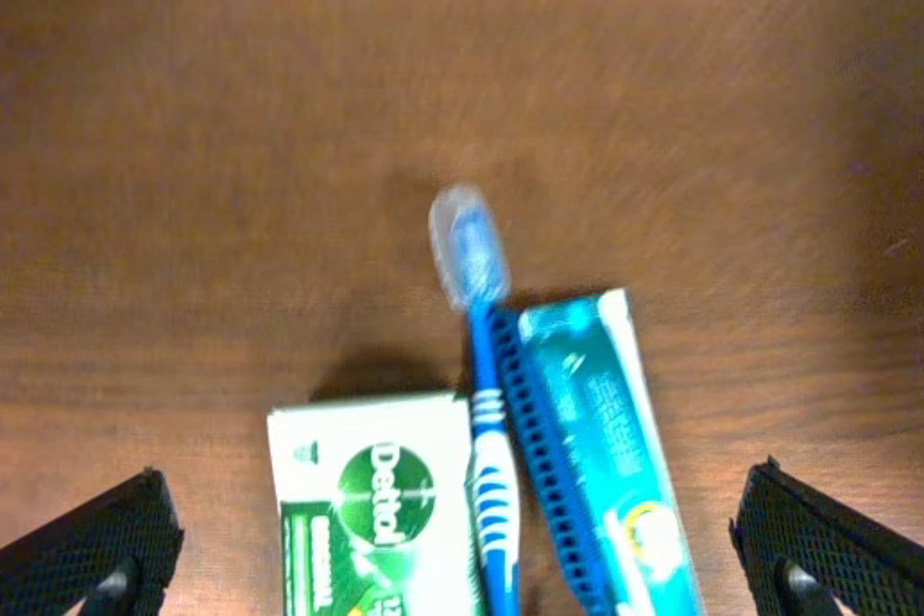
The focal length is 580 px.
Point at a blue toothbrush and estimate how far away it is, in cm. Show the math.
Location: (466, 242)
Opposite edges: (458, 184), (517, 565)
Size in pixels = √((517 - 458)² + (565 - 184)²) = 386 px
Physical size ≈ 11.3 cm
Distance = focal length × physical size / size in pixels = 580 × 11.3 / 386 = 17.0 cm
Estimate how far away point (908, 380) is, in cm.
17.7
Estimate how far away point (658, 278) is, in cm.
18.8
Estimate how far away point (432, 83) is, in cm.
20.4
